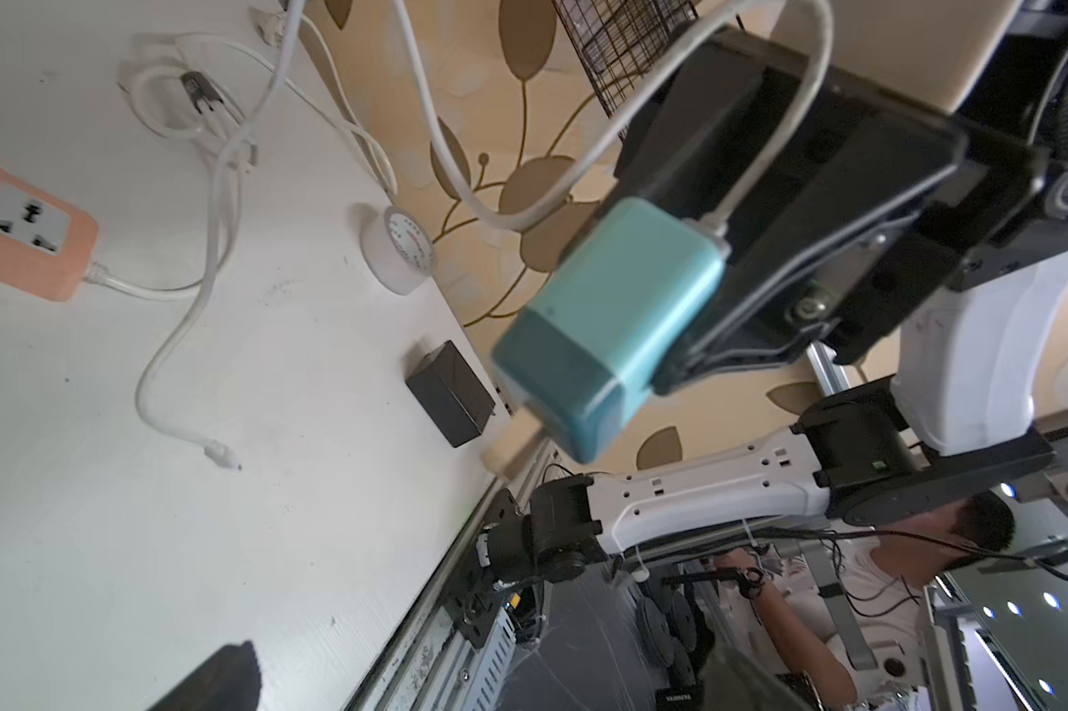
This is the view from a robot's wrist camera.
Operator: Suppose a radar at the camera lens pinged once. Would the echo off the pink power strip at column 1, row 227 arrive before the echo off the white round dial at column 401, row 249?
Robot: yes
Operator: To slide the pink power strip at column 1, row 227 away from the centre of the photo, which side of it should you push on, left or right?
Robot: right
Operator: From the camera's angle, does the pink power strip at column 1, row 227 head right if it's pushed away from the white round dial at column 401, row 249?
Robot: no
